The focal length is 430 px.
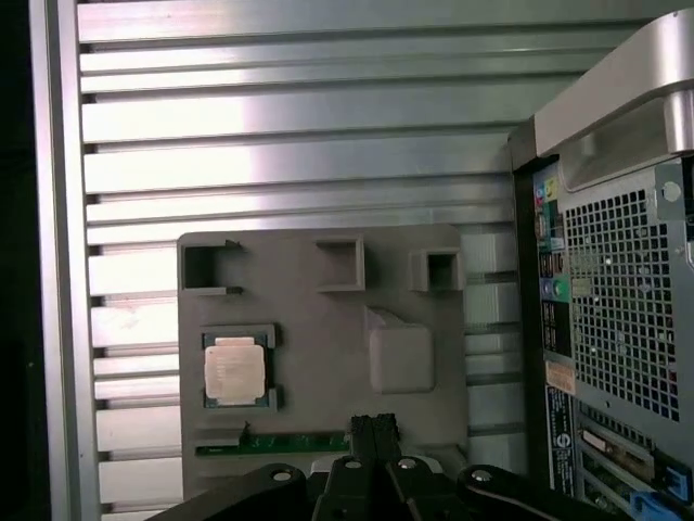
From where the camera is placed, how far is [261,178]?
33.6 centimetres

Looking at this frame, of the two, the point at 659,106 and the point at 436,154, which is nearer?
the point at 659,106

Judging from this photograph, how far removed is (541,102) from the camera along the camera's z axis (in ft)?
1.123

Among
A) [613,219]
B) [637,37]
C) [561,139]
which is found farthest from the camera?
[561,139]

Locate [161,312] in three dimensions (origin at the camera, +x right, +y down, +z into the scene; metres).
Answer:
(-0.143, 0.035, 0.331)

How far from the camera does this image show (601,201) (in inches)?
9.58

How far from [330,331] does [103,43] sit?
0.949 ft

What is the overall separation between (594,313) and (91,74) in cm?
40.2

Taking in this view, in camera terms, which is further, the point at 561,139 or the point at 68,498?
the point at 68,498

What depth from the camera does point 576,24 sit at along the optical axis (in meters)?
0.345

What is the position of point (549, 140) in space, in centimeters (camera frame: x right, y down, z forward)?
(12.8, -7.9, 26.8)

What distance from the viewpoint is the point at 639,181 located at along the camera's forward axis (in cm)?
21.2

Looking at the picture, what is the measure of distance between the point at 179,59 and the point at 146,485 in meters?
0.333

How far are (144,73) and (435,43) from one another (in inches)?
9.13

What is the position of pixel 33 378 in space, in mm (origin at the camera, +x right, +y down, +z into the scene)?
(-845, 302, 1147)

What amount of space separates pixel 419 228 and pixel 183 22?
24.7cm

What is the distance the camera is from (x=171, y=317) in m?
0.331

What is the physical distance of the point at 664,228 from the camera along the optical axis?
0.658 ft

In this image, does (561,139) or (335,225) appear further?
(335,225)

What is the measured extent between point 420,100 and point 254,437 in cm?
29.0

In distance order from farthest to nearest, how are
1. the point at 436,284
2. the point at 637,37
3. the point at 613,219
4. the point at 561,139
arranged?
the point at 436,284 → the point at 561,139 → the point at 613,219 → the point at 637,37

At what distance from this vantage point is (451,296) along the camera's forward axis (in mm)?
332

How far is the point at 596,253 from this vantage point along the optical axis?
25.0 cm
